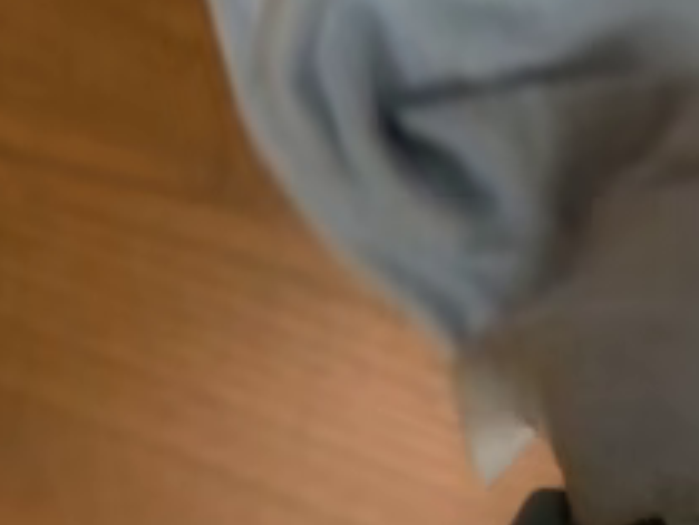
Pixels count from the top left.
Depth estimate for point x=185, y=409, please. 33 centimeters.
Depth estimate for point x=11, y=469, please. 35 centimeters.
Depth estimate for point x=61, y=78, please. 30 centimeters.
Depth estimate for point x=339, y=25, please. 27 centimeters.
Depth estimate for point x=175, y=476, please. 34 centimeters.
